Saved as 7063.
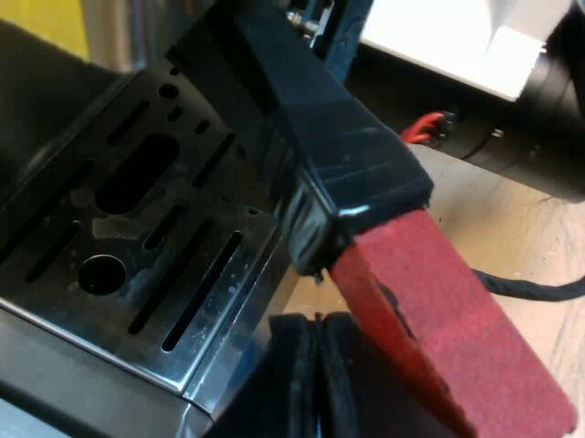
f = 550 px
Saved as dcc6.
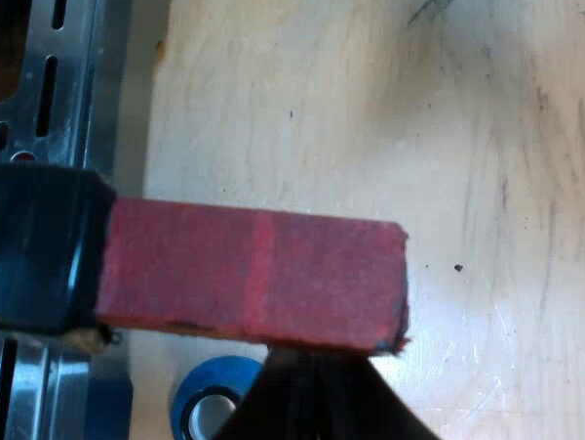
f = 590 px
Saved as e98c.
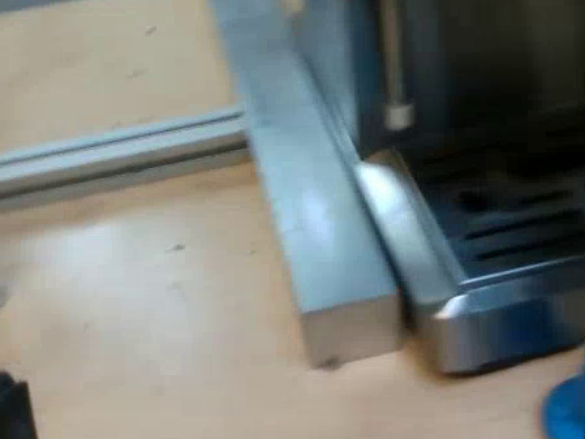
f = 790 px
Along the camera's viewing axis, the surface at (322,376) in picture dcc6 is 9.3 centimeters out.
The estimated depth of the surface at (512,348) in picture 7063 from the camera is 9.2 centimeters.
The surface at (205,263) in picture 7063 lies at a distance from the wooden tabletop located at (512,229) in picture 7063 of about 23.2 centimeters.
